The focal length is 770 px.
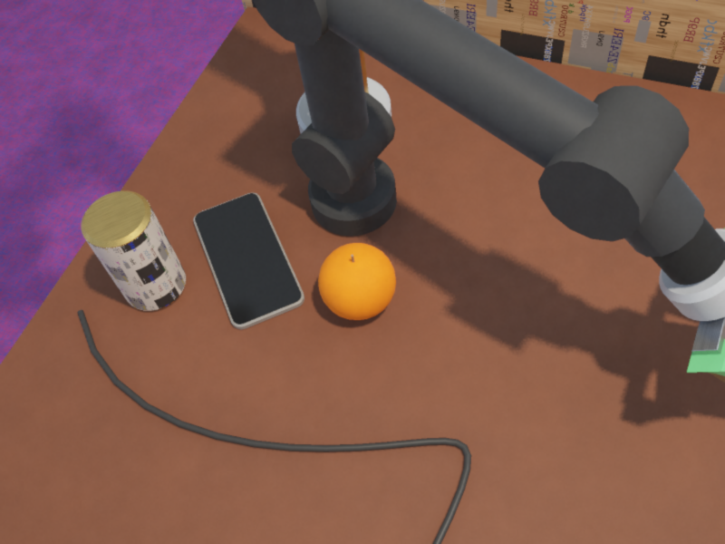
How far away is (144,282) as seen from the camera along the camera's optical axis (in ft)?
2.470

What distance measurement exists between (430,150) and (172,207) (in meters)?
0.299

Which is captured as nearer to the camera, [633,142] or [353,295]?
[633,142]

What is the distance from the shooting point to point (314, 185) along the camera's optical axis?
82.6cm

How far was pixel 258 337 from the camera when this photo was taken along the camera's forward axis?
77.0 centimetres

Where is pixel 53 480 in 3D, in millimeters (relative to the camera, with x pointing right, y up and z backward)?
(-283, -191, -708)

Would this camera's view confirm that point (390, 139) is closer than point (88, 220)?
No

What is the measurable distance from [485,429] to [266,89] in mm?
512

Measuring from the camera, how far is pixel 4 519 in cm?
69.2

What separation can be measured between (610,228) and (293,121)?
1.670 feet

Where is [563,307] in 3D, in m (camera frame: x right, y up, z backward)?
(0.196, -0.035, -0.755)

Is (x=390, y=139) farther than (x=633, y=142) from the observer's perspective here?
Yes

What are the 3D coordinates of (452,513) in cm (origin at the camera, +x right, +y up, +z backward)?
(7.6, -20.3, -65.1)

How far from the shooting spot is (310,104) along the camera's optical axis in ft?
2.320

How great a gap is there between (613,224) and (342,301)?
290 millimetres

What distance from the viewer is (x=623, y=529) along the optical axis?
637 millimetres

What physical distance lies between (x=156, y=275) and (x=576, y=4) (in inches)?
21.66

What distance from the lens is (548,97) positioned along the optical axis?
516 millimetres

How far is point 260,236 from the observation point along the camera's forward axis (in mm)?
829

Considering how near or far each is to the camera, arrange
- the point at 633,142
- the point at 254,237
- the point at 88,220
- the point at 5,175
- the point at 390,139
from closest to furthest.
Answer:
the point at 633,142
the point at 88,220
the point at 390,139
the point at 254,237
the point at 5,175

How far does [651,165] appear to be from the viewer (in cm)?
48.9

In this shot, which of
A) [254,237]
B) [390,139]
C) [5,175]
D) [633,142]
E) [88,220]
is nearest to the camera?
[633,142]

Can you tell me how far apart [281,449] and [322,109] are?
0.309 m
